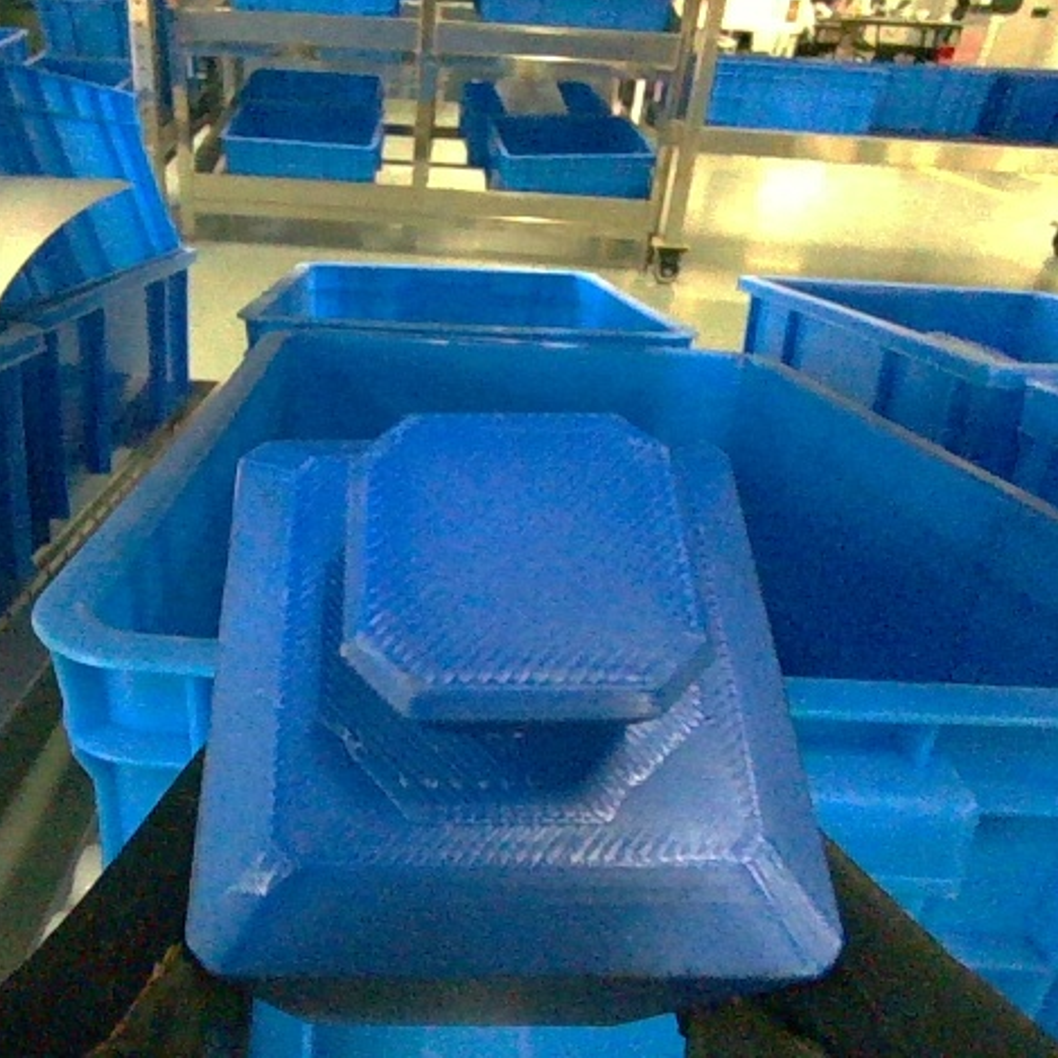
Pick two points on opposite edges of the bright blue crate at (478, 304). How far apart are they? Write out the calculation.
Actual span: about 33.6 cm
Endpoints: (249, 304), (644, 304)
Span in pixels = 644 - 249 = 395 px
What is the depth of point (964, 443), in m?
0.601
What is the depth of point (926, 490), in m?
0.382
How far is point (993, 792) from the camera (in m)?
0.202
